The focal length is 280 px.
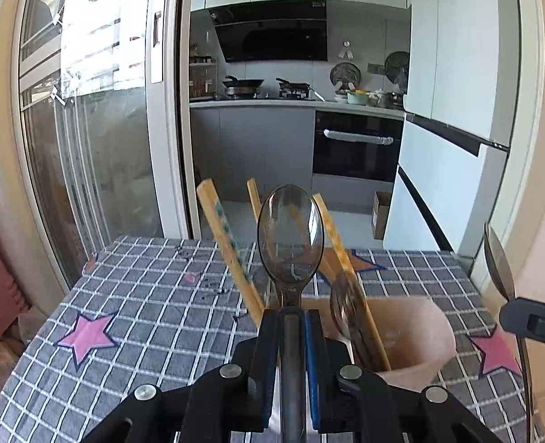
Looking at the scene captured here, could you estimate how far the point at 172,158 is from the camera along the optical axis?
0.519 meters

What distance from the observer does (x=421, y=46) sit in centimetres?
85.8

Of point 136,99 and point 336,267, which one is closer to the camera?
point 336,267

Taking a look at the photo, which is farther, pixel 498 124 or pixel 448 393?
pixel 498 124

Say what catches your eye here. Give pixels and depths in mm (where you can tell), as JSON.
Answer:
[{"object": "dark translucent spoon", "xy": [291, 237], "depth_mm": 130}, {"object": "glass sliding door", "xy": [101, 120]}, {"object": "beige cup", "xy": [420, 340], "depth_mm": 219}, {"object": "grey checked cloth", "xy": [146, 299], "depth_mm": 404}]

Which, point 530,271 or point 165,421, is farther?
point 530,271

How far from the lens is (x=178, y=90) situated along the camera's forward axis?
47.8 cm

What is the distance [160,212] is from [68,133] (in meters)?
0.368

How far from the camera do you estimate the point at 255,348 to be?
8.9cm

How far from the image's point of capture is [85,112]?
1.758ft

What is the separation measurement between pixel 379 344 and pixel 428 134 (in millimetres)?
873

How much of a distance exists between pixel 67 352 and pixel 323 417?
415 mm

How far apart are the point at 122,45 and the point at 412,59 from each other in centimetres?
117.5

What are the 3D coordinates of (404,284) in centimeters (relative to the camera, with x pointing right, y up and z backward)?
(22.9, -10.7, -43.3)

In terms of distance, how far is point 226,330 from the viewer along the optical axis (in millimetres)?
355

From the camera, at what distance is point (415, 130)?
1.013 m

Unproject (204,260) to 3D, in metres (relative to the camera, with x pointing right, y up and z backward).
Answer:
(-0.129, -0.072, -0.511)

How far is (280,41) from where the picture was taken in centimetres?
190.4
